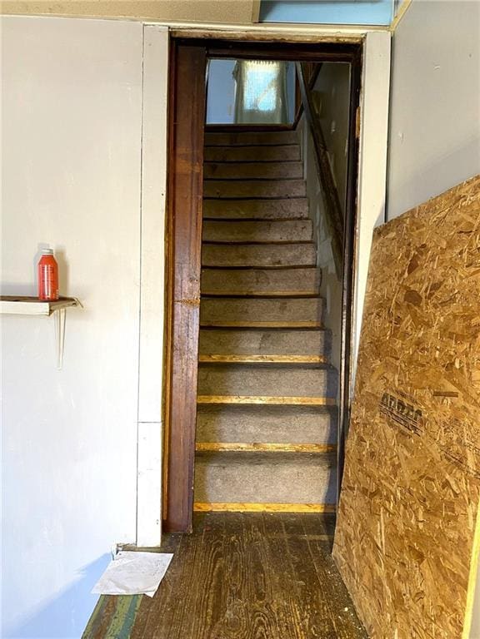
<question>Camera-to-staircase located at (261, 334) range, in m?</question>
<answer>3.3</answer>
<question>Less than 1 m from the camera: is that where the red bottle located at (47, 276) is? Yes or no?</question>
<answer>No.</answer>
<question>So how far is point (67, 463) from the red bottle located at (47, 276), in m?</question>
<answer>0.8</answer>
<question>From the camera, how far is point (158, 457), in m?</question>
<answer>2.3</answer>
<question>What's the depth to the white paper scrap located at (133, 573), in m?</question>
<answer>2.1</answer>
<question>I need to know if point (242, 503) is closer than 1.7 m to the camera. Yes or no?</question>
<answer>No.</answer>
<question>Quick one: depth of point (310, 463), in m?</question>
<answer>2.6</answer>
<question>Is point (67, 463) less than 4 m from the camera? Yes or no?</question>
<answer>Yes.</answer>
